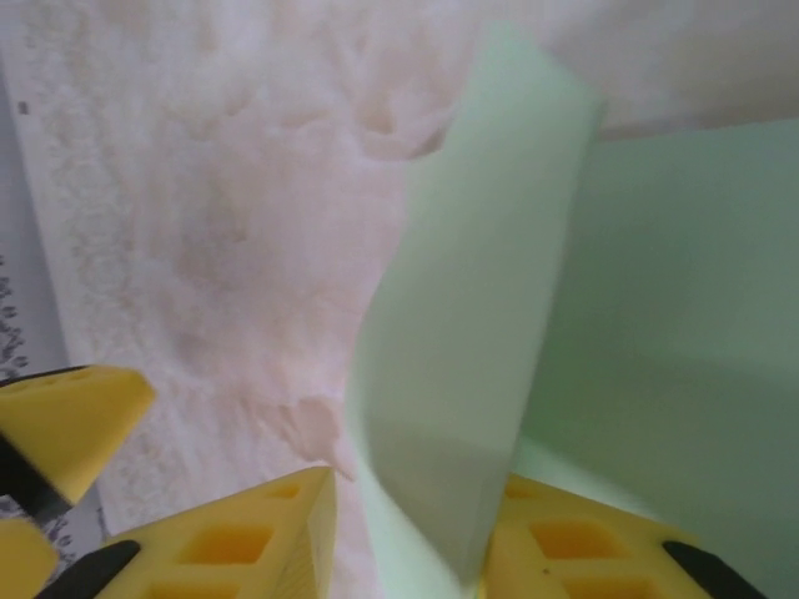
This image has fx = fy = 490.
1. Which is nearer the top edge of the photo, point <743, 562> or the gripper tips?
The gripper tips.
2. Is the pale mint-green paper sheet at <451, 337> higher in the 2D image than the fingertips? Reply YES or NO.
YES.
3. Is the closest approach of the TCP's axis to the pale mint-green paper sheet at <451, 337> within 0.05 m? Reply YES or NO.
YES.
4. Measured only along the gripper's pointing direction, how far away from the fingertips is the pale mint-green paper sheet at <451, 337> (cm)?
0.8
